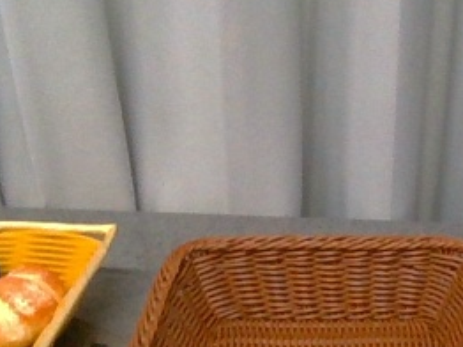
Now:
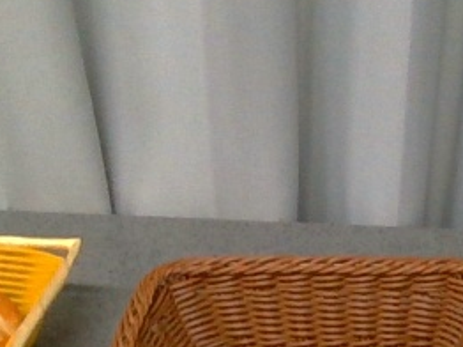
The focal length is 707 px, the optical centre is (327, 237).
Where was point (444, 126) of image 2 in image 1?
[431, 130]
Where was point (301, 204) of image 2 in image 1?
[305, 202]
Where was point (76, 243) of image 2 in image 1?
[112, 228]
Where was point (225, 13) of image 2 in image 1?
[239, 31]
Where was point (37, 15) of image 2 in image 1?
[77, 33]
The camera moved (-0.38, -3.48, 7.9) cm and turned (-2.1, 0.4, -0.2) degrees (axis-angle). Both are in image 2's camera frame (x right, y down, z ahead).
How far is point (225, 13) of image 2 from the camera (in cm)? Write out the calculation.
Match in image 1: (239, 31)
Lens distortion: small
Corrected for the turn = (239, 31) rotated by (2.1, -0.4, 0.2) degrees = (234, 2)
Disparity in y = 2 - 13 = -11 px
Pixels from centre = 2 - 237 = -235 px
Depth = (focal length * move down - pixels from centre * move ahead) / disparity = (707 * (-3.48) - (-235) * 7.9) / (-11) = (-2460.36 - (-1856.5)) / (-11) = -603.86 / (-11) = 54.9 cm
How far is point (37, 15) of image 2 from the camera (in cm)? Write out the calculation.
Match in image 1: (77, 33)
Lens distortion: small
Corrected for the turn = (77, 33) rotated by (2.1, -0.4, 0.2) degrees = (69, 3)
Disparity in x = 69 - 37 = 32 px
Pixels from centre = 69 - 327 = -258 px
Depth = (focal length * move right - pixels from centre * move ahead) / disparity = (707 * (-0.38) - (-258) * 7.9) / 32 = (-268.66 - (-2038.2)) / 32 = 1769.54 / 32 = 55.3 cm
